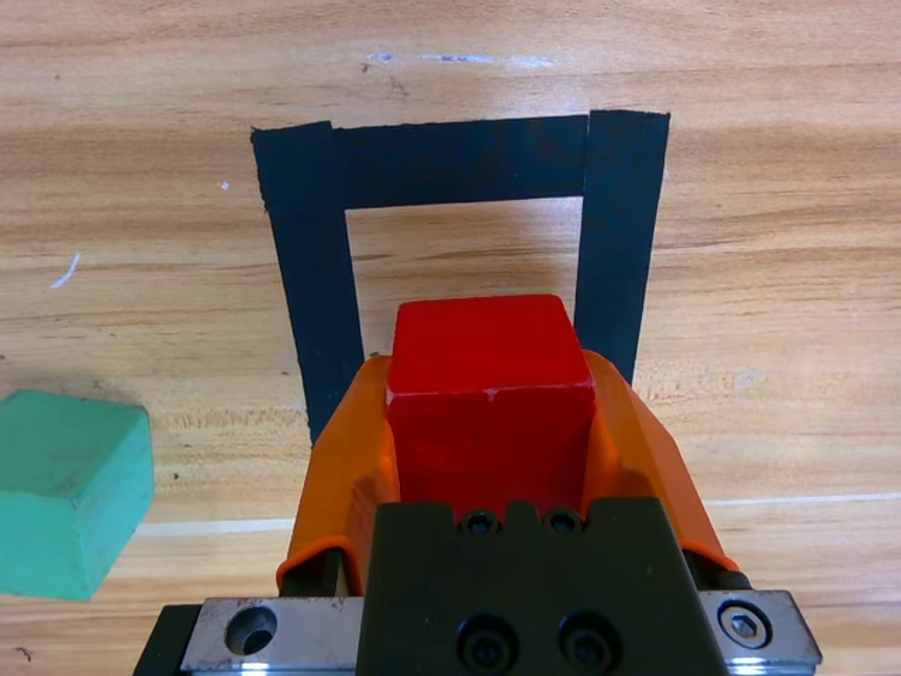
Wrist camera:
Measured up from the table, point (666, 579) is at 98 mm.
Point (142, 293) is 0 mm above the table.
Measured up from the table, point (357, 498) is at 72 mm.
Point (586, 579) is 98 mm above the table.
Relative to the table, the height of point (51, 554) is 41 mm.
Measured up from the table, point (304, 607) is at 94 mm.
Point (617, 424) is 56 mm above the table.
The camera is 144 mm above the table.
